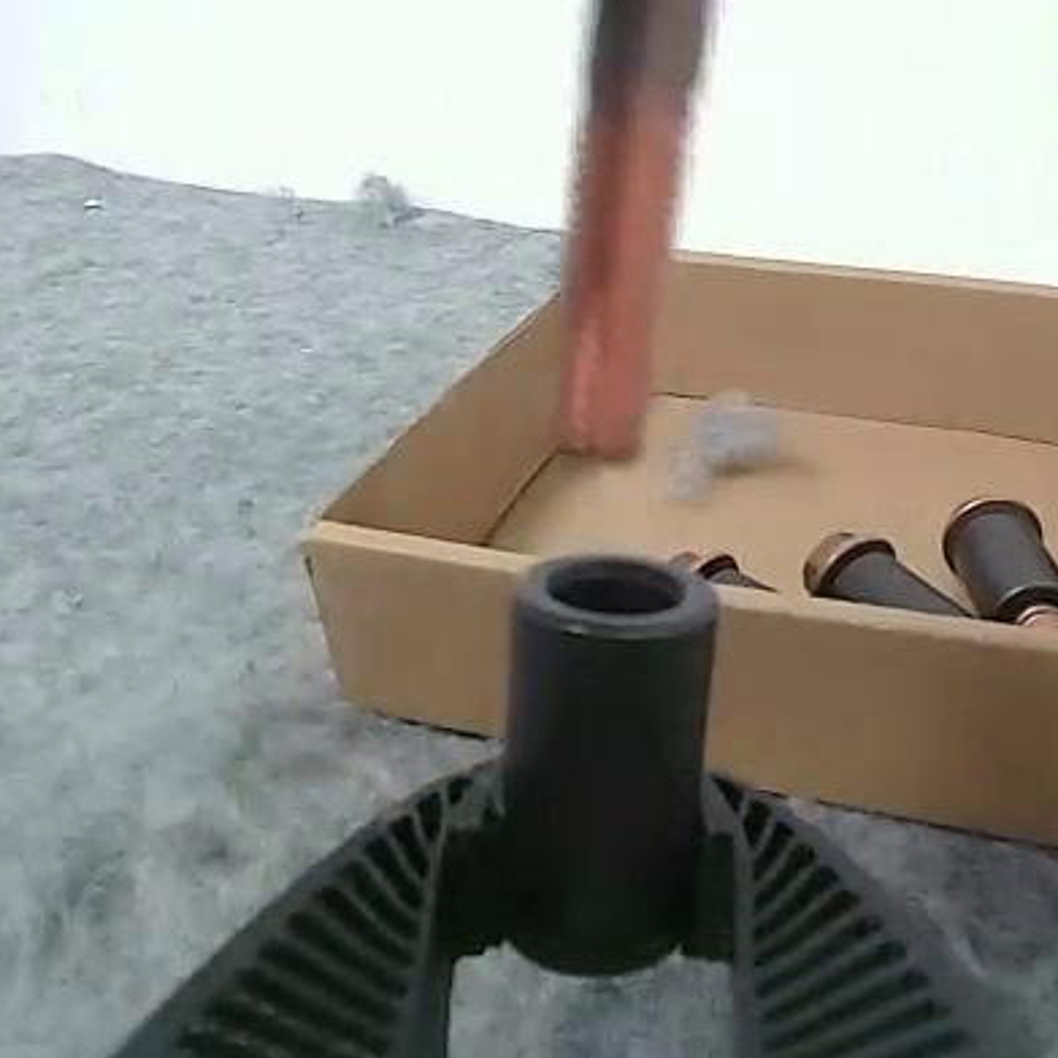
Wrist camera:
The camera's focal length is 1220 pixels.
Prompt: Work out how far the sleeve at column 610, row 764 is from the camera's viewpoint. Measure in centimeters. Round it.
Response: 11 centimeters

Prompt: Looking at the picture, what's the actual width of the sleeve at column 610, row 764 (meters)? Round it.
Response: 0.02 meters

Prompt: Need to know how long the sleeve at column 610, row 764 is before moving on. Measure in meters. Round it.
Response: 0.04 meters

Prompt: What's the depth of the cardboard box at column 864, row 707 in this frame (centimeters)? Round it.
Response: 20 centimeters

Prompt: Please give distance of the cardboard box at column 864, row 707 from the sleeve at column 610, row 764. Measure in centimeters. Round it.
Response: 10 centimeters

